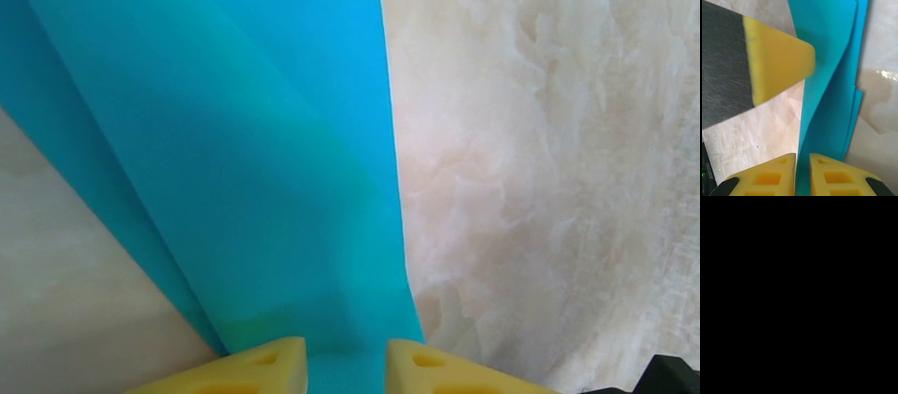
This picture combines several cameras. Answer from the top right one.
the black board near column 706, row 173 camera depth - 13 inches
depth at the spot at column 782, row 161 - 3 inches
3D dist the spot at column 854, row 75 to the black board near column 706, row 173 - 14 inches
further back: the spot at column 858, row 93 or the spot at column 774, row 11 - the spot at column 774, row 11
estimated 3D distance, the spot at column 774, row 11 to the spot at column 832, row 38 - 3 inches
sensor-to-spot at column 861, row 153 distance - 3 inches
camera range to the spot at column 832, row 38 - 4 inches
